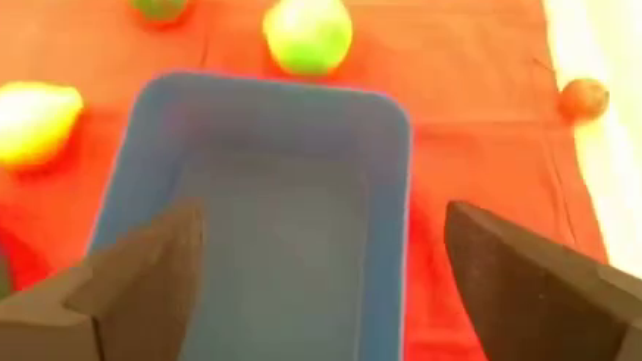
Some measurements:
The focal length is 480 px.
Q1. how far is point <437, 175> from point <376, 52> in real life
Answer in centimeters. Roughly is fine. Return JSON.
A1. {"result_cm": 9}

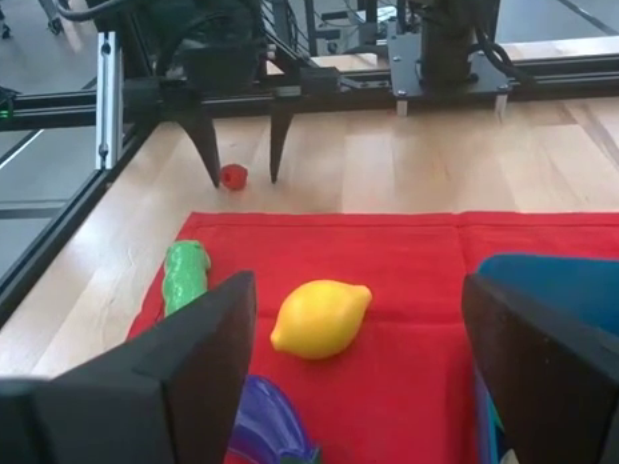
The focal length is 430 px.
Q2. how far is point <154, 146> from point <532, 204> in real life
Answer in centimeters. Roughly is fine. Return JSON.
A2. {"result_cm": 39}

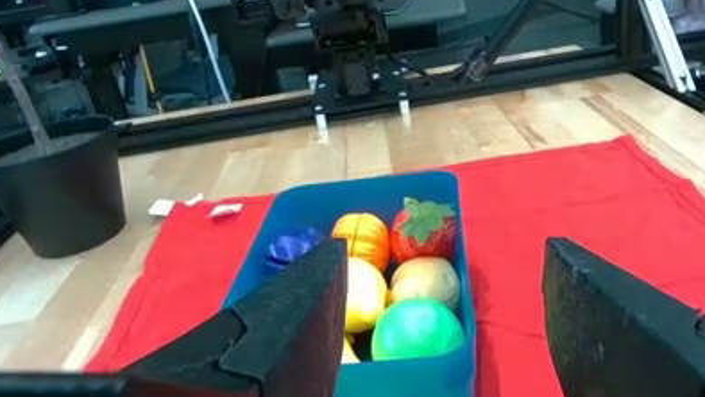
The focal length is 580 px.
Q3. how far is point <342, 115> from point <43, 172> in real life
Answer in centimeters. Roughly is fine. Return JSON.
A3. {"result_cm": 36}

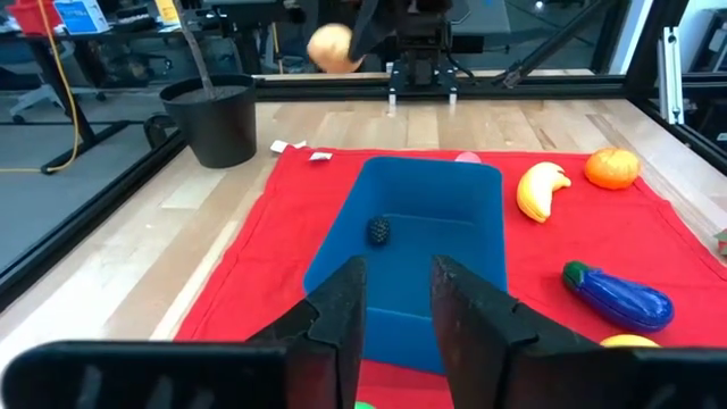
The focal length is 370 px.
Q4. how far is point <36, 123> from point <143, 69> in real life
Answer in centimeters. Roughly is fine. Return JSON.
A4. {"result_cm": 100}

